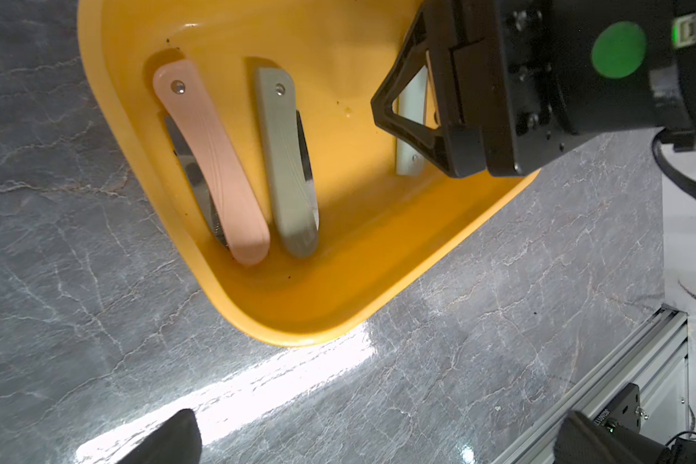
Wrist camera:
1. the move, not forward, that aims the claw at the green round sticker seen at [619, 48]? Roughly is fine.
0.08 m to the right, 0.08 m up
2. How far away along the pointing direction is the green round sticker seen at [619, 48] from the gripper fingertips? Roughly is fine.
~0.06 m
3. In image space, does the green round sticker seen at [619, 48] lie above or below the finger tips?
above
